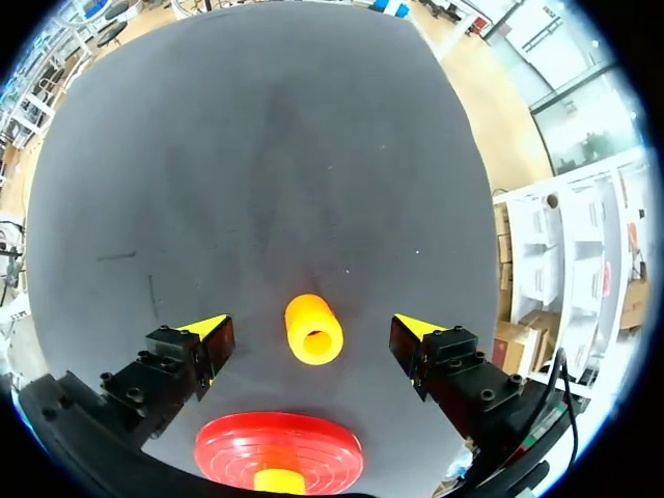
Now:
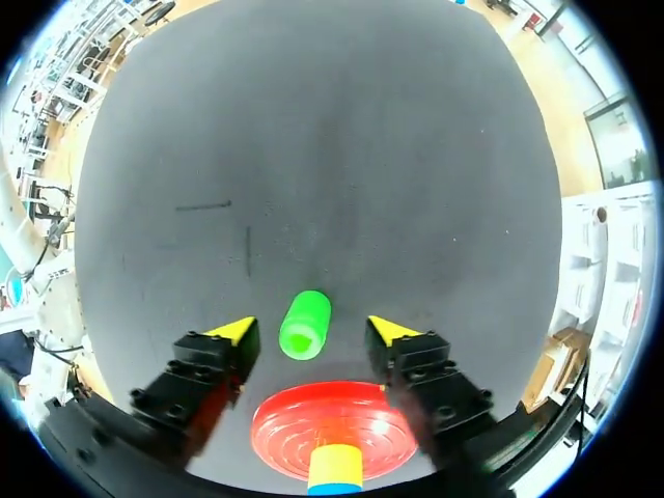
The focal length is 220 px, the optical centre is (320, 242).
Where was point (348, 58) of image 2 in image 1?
[236, 94]
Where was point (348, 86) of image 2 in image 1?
[230, 126]
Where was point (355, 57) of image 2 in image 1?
[243, 92]
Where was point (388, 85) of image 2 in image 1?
[271, 118]
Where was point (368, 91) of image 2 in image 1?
[250, 128]
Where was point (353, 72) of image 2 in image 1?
[238, 109]
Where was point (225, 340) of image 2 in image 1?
on the gripper
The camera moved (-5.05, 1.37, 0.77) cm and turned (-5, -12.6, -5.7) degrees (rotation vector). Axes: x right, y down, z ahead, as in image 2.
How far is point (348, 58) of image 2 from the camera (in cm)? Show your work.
Match in image 1: (236, 94)
Lens distortion: too large to triangulate
Depth ≈ 14.0 cm
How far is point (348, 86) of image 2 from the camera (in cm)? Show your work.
Match in image 1: (230, 126)
Lens distortion: too large to triangulate
Depth ≈ 14.2 cm
